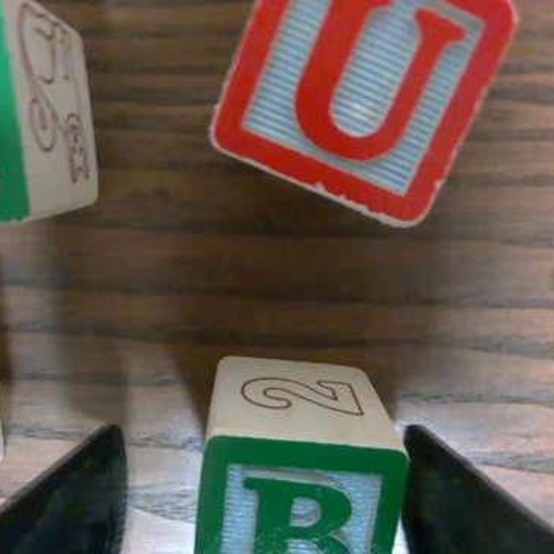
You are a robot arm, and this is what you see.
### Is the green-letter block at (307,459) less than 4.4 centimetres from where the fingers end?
yes

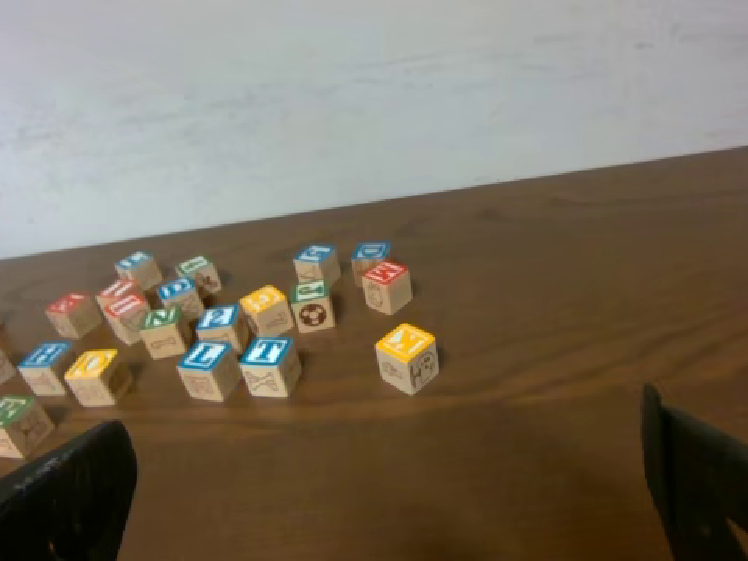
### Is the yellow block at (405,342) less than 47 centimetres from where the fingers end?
yes

